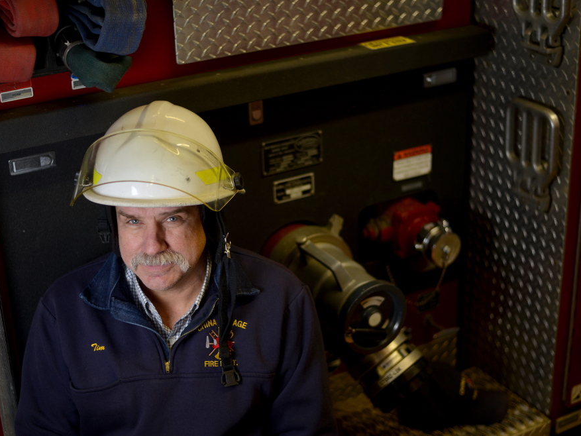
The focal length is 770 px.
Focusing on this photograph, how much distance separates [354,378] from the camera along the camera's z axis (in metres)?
3.17

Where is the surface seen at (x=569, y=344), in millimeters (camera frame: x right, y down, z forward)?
(1102, 499, 3064)

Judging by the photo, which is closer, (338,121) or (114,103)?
(114,103)

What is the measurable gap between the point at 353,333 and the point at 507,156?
941mm

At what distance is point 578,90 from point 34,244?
1.91 m

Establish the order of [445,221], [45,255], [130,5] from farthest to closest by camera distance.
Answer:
1. [445,221]
2. [45,255]
3. [130,5]

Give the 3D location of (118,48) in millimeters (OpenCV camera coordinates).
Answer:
(-483, -479, 2161)

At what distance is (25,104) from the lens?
2325 mm

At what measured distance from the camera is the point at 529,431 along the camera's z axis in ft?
10.2

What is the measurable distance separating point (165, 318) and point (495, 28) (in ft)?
5.41

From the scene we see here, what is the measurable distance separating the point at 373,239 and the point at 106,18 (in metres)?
1.49

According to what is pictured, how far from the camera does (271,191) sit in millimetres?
2868

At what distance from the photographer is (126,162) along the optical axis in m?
2.20

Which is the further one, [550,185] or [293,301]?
[550,185]

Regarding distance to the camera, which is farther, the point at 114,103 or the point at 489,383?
the point at 489,383

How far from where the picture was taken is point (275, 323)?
94.1 inches

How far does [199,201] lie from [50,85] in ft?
1.98

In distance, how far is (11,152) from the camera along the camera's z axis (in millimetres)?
2371

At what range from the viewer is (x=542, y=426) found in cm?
314

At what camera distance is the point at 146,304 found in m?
2.38

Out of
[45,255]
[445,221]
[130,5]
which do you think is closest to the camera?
[130,5]

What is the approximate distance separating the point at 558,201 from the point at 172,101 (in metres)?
1.46

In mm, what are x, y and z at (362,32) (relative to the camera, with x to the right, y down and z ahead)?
(263, -676, 2806)
